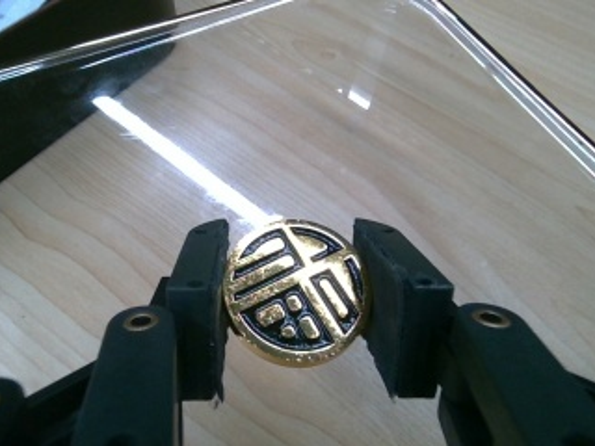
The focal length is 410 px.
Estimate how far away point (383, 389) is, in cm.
16.2
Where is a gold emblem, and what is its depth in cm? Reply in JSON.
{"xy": [296, 301], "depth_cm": 8.7}
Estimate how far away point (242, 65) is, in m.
0.241
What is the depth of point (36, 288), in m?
0.176
